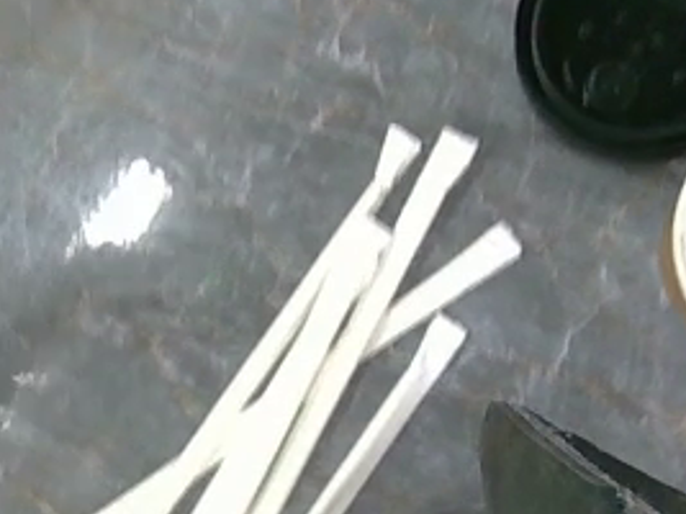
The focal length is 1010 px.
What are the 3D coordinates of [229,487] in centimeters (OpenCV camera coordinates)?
(-4.7, 9.6, 41.3)

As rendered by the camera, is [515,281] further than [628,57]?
Yes

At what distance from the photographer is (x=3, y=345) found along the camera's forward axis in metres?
0.43

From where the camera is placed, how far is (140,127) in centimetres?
43.6

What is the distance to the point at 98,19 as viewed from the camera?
0.44 m

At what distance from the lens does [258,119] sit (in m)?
0.43

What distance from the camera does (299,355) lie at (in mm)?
412

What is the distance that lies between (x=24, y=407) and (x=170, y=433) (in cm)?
6.8

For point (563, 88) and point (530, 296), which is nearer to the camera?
point (563, 88)

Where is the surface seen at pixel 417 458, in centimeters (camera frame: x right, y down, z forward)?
(2.9, 8.3, 41.5)

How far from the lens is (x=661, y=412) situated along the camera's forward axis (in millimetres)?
408

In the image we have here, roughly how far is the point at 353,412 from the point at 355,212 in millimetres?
83

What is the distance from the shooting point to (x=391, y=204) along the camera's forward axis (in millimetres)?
422

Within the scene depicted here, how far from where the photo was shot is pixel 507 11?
42.5 centimetres

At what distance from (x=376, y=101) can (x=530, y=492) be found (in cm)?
31.0

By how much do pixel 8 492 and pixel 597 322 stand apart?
261 millimetres

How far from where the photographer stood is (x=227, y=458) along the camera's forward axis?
415 millimetres

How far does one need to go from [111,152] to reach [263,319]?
0.10 meters

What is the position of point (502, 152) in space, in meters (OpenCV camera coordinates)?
(0.063, -0.042, 0.421)

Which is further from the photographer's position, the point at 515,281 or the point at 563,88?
the point at 515,281

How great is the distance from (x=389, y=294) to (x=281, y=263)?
4.9cm
